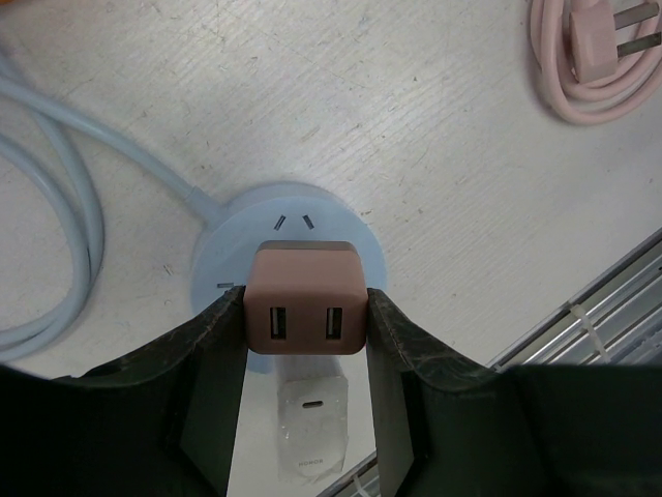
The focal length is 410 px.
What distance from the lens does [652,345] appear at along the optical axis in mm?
334

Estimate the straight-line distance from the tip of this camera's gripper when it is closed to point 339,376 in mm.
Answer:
38

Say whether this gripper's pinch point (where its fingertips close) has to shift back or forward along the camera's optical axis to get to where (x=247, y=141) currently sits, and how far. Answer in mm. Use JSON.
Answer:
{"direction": "forward", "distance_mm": 53}

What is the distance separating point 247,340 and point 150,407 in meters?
0.069

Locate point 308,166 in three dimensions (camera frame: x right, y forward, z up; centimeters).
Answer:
(-0.8, 21.4, 4.5)

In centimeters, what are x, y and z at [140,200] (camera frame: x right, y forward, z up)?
(-9.1, 20.0, 2.6)

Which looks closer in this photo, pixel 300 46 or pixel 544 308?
pixel 300 46

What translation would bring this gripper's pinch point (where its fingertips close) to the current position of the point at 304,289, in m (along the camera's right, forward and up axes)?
(-0.001, -0.022, 0.005)

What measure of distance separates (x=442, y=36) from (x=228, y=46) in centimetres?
10.8

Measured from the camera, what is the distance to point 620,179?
10.39 inches

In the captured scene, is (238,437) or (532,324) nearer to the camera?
(238,437)

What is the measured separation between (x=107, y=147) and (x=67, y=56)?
0.130 ft

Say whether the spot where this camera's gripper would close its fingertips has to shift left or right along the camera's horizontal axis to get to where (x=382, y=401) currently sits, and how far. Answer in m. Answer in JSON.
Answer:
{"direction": "right", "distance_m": 0.020}

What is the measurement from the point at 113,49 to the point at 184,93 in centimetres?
3.3

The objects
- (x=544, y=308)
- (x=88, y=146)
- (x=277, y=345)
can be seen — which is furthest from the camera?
(x=544, y=308)

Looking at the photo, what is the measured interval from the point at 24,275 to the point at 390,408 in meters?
0.200

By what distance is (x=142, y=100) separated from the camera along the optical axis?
0.607ft

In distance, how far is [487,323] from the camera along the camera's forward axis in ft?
0.927

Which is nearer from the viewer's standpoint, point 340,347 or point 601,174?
point 340,347

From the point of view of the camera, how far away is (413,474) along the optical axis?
72 millimetres

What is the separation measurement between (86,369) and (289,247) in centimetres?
15.2

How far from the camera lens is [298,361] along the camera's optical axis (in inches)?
6.52

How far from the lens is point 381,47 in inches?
7.91

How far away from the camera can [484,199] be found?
24.6cm

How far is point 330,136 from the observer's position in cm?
21.1

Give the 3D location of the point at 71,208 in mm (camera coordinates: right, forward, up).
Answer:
(-120, 193, 21)

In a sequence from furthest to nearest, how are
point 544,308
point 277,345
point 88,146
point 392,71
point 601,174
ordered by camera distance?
point 544,308 > point 601,174 > point 392,71 > point 88,146 > point 277,345
